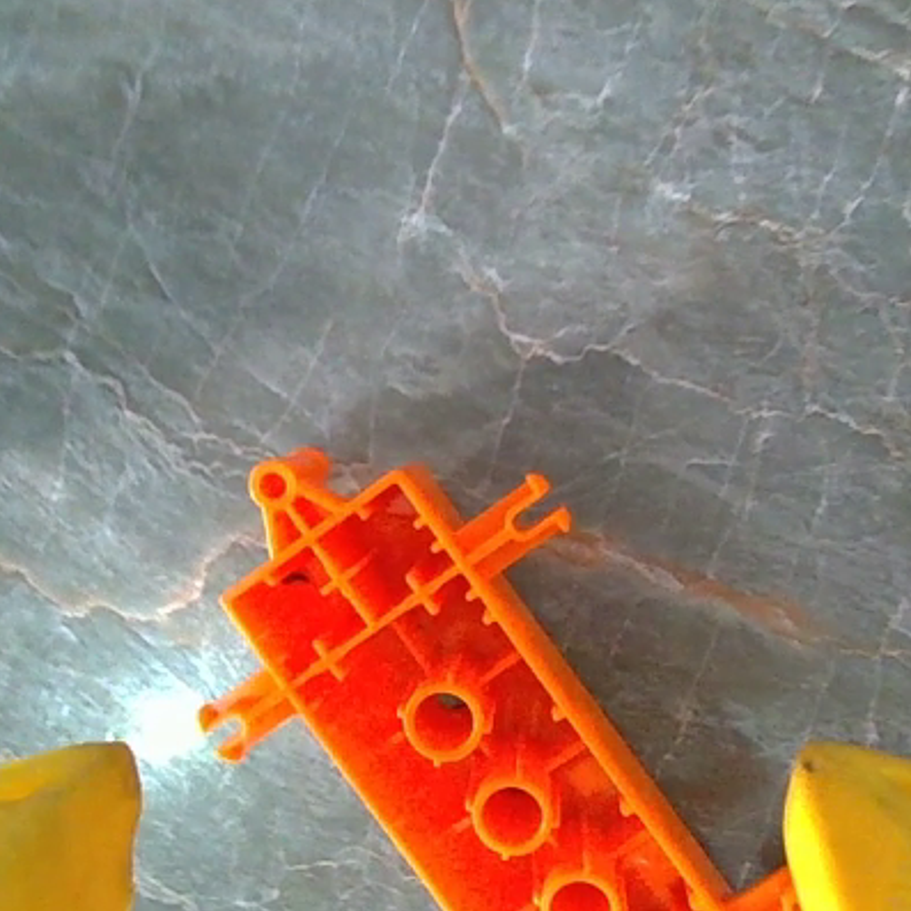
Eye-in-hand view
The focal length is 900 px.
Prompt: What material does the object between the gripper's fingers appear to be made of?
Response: Molded plastic

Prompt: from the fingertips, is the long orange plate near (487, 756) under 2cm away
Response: no

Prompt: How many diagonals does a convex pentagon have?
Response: Five diagonals

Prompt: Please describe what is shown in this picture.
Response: An orange molded part with raised ribs and round hollow posts lies on a grey, veined, stone-like surface, with two yellow gripper fingers visible at the lower edges.

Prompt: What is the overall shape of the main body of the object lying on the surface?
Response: The main body is an elongated rectangle with small parts projecting from its edges.

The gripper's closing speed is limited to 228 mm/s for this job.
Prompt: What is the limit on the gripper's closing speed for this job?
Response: 228 mm/s

